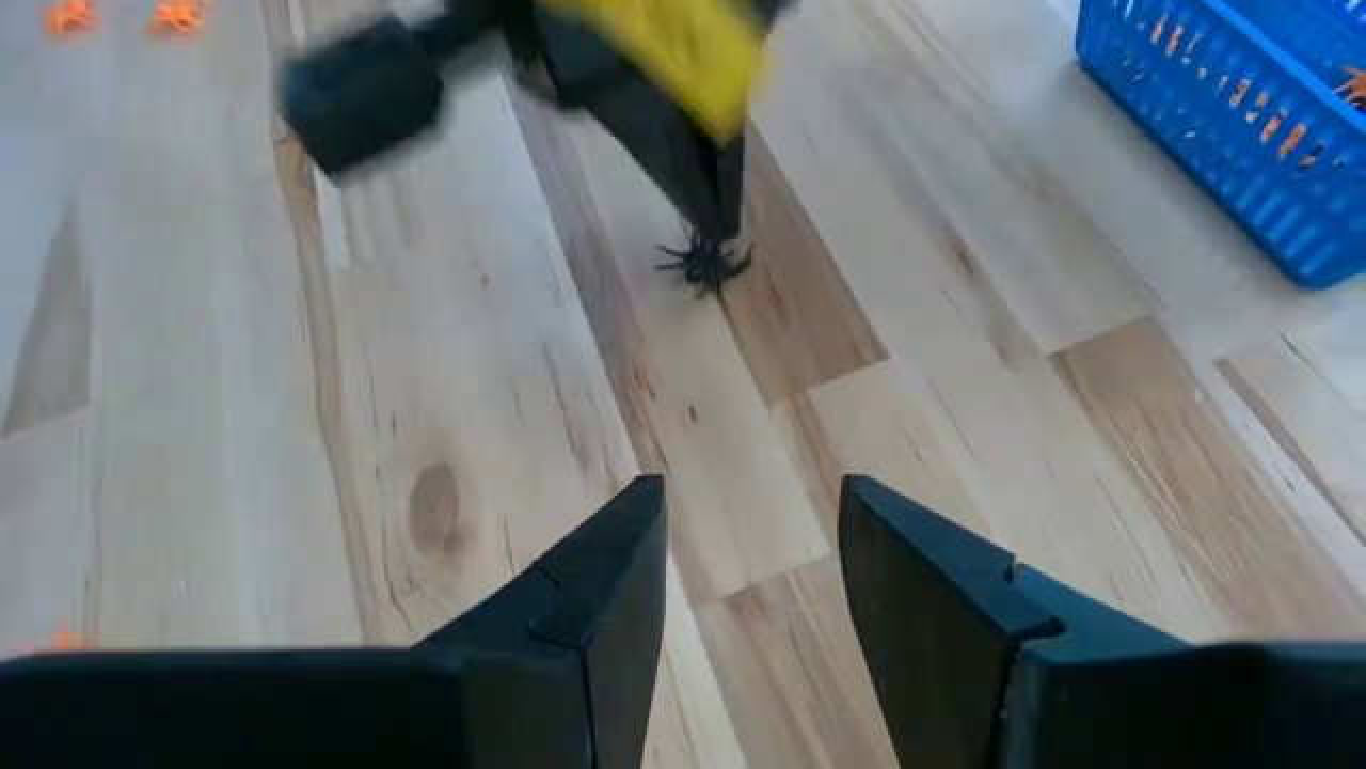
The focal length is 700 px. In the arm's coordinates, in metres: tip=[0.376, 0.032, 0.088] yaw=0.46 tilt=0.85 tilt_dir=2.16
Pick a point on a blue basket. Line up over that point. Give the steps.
Blue basket: pixel (1221, 71)
Where the gripper would land: (783, 607)
Offset right in the image ≈ 0.144 m
Offset up in the image ≈ 0.146 m
Image right, in the arm's axes = (cos(yaw), sin(yaw)) = (cos(0.46), sin(0.46)) = (0.896, 0.444)
Image up, in the arm's axes = (-sin(yaw), cos(yaw)) = (-0.444, 0.896)
Move = offset right · image right + offset up · image up = 0.144 · (0.896, 0.444) + 0.146 · (-0.444, 0.896) = (0.064, 0.195) m
Target = tip + move = (0.376, 0.032) + (0.064, 0.195) = (0.440, 0.227) m
Distance to move = √(0.064² + 0.195²) = 0.205 m
Already lined up (within 0.02 m)? 0.205 ≥ 0.02, so no
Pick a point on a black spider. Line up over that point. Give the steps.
Black spider: pixel (709, 265)
Where the gripper would land: (783, 607)
Offset right in the image ≈ -0.019 m
Offset up in the image ≈ 0.118 m
Image right, in the arm's axes = (cos(yaw), sin(yaw)) = (cos(0.46), sin(0.46)) = (0.896, 0.444)
Image up, in the arm's axes = (-sin(yaw), cos(yaw)) = (-0.444, 0.896)
Move = offset right · image right + offset up · image up = -0.019 · (0.896, 0.444) + 0.118 · (-0.444, 0.896) = (-0.069, 0.097) m
Target = tip + move = (0.376, 0.032) + (-0.069, 0.097) = (0.307, 0.129) m
Distance to move = √((-0.069)² + 0.097²) = 0.119 m
Already lined up (within 0.02 m)? 0.119 ≥ 0.02, so no
